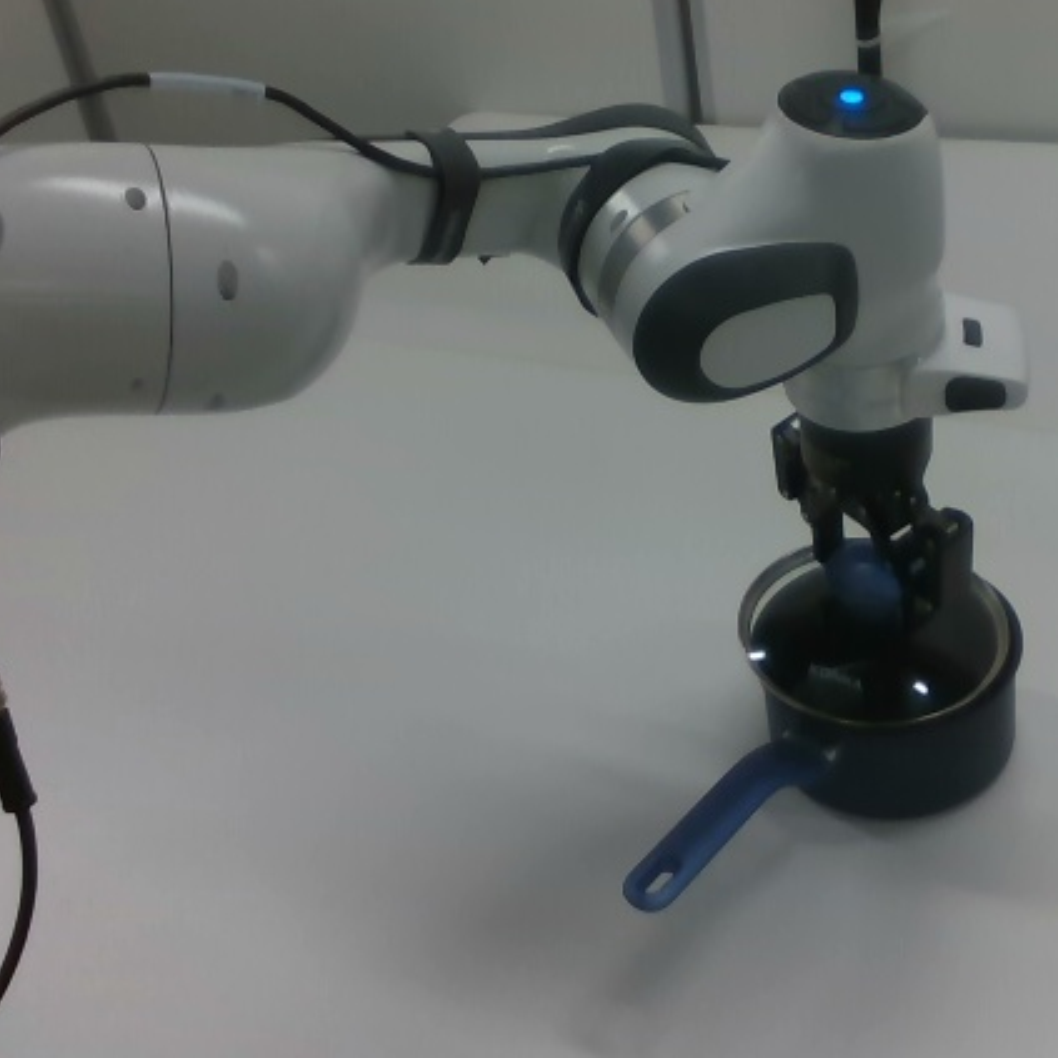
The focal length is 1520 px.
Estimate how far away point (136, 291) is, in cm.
57.2
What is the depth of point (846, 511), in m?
0.902
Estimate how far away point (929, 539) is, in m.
0.840
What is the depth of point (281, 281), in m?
0.596
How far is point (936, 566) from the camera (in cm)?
85.0
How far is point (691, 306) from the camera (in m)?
0.692
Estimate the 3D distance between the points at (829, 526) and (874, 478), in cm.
12.6
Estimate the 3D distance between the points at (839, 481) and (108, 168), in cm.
42.3
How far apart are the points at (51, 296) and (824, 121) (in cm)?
34.0
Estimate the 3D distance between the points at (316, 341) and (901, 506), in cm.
36.8
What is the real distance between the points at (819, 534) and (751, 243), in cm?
30.0
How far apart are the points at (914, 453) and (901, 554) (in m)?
0.074
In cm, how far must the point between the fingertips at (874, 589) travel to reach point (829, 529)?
4.7
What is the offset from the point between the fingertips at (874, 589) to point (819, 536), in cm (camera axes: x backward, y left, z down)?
-0.3, 3.4, -3.3
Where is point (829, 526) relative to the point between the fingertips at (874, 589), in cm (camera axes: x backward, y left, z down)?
-0.5, 2.8, -3.9
